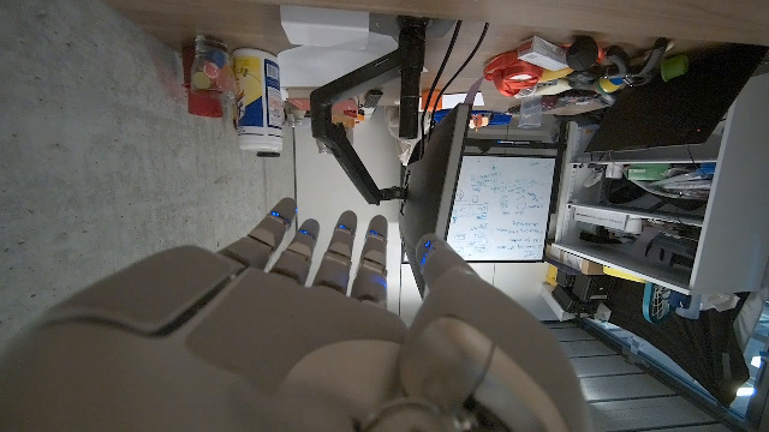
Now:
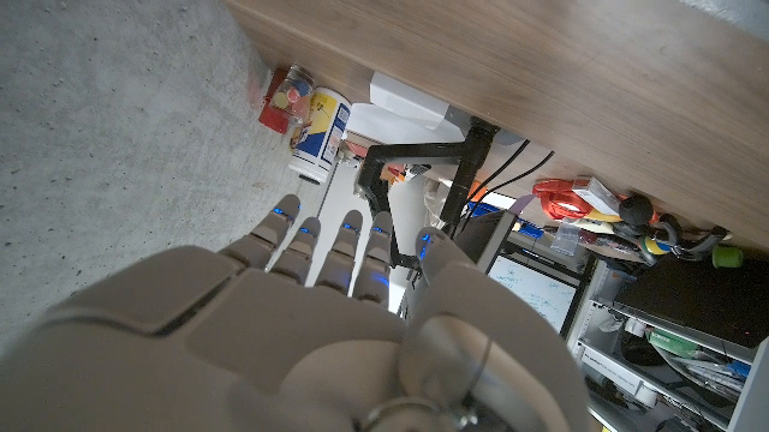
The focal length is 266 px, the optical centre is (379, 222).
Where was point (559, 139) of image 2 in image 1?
[488, 6]
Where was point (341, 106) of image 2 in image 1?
[266, 62]
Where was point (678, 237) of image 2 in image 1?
[627, 65]
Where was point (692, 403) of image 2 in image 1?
[672, 216]
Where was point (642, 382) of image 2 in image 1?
[628, 216]
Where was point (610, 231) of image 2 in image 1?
[568, 86]
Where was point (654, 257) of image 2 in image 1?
[612, 96]
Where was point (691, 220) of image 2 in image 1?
[635, 43]
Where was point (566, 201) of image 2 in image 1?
[517, 72]
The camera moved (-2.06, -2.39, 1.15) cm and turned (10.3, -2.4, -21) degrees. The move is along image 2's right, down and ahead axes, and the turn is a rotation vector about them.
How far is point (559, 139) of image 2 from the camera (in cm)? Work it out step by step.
In image 1: (488, 6)
Lens distortion: small, but non-square pixels can throw off triangulation
Depth: about 39.2 cm
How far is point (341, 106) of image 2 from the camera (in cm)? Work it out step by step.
In image 1: (266, 62)
Lens distortion: small, but non-square pixels can throw off triangulation
Depth: about 68.3 cm
